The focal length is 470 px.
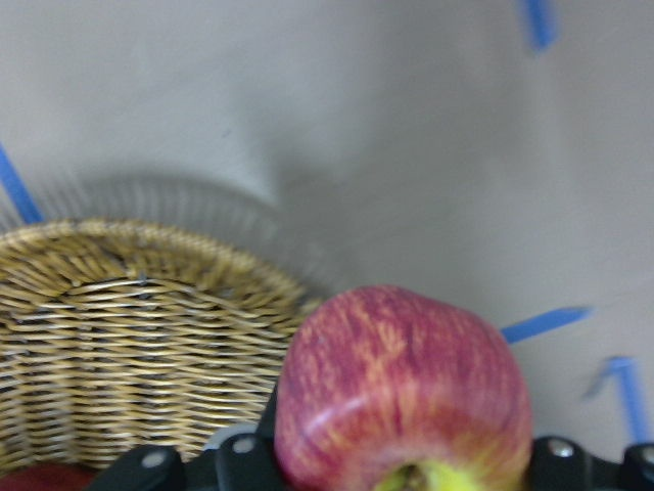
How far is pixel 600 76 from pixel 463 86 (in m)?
0.057

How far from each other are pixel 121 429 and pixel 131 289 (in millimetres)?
80

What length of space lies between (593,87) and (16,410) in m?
0.318

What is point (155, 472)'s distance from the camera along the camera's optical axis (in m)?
0.103

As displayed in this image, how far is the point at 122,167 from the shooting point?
0.703 feet

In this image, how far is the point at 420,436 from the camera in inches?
3.63

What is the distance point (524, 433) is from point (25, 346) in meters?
0.234

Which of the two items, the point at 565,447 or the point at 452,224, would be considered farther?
the point at 452,224

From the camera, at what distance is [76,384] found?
0.240 metres

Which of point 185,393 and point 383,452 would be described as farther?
point 185,393

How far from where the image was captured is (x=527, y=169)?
21.0cm

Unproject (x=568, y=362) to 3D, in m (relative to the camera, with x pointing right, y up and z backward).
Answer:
(0.119, -0.058, -0.237)

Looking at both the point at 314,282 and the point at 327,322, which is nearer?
the point at 327,322

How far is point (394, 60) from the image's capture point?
199mm

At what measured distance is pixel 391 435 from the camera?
0.092 metres

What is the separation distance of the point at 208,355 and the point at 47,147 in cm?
12.1

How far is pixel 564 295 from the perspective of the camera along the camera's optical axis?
227mm

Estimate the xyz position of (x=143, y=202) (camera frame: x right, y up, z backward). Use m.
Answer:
(-0.086, 0.021, -0.218)

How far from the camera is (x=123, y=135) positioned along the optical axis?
21.0 centimetres

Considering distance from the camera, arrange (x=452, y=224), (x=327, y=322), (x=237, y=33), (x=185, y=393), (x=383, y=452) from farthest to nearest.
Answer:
(x=185, y=393), (x=452, y=224), (x=237, y=33), (x=327, y=322), (x=383, y=452)

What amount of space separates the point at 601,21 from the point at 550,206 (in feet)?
0.254

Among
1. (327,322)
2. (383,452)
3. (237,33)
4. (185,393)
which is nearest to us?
(383,452)

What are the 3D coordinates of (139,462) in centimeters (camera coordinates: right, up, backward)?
(-4.2, -4.8, -10.4)
